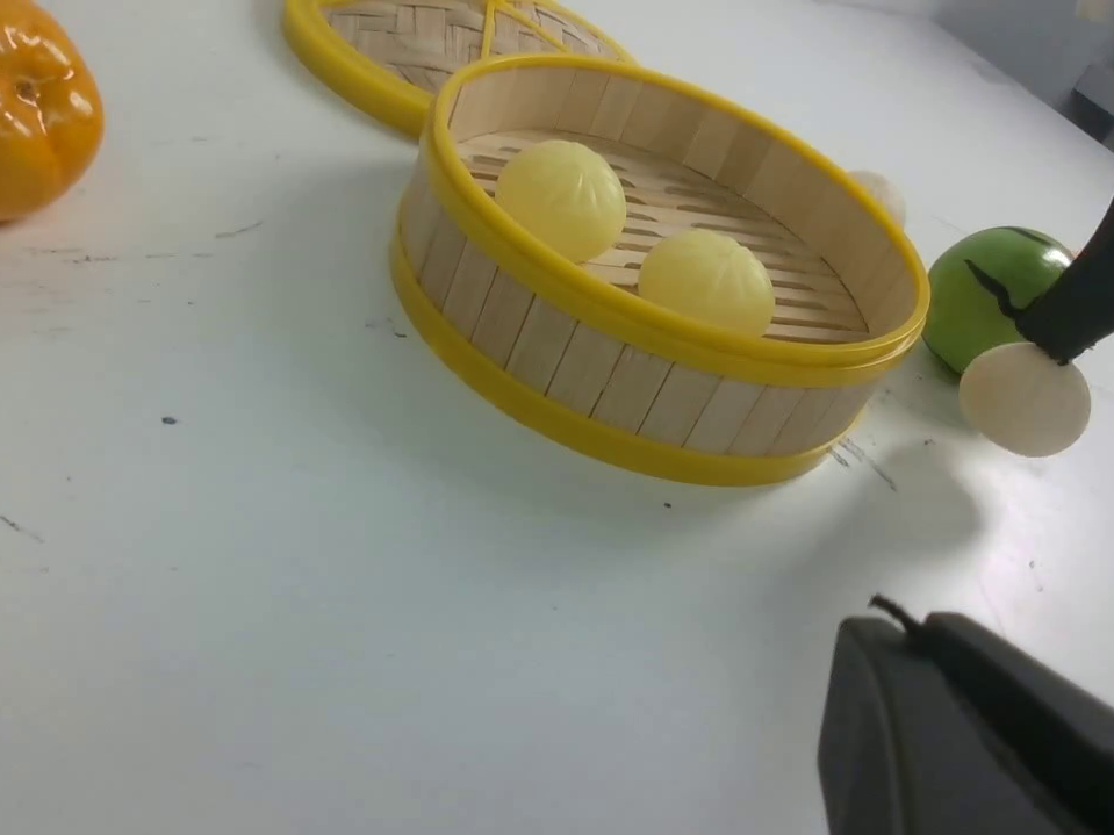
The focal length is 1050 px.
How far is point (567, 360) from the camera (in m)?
0.372
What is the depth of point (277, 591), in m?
0.298
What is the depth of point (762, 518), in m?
0.396
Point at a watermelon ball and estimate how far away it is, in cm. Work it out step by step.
Location: (1013, 253)
Edge pixels: (944, 360), (1022, 229)
Span in pixels = √((1022 - 944)² + (360 - 229)²) = 152 px
True span ≈ 6.9 cm
Depth = focal length · true span / span in pixels = 1050 · 6.9 / 152 = 47.7 cm
